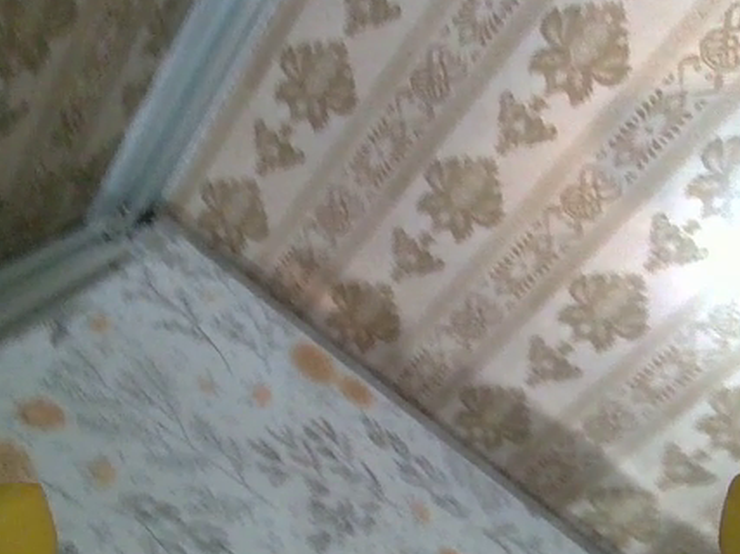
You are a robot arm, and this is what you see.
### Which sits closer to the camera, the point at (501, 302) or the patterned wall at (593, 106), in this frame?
The patterned wall at (593, 106), I think.

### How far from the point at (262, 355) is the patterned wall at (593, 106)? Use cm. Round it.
My estimate is 30 cm.

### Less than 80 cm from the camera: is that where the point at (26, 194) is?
yes

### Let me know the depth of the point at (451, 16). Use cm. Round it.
Approximately 47 cm.

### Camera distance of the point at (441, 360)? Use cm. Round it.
58 cm or so.

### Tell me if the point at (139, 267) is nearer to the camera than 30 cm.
no

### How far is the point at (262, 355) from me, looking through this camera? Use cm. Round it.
Close to 50 cm.

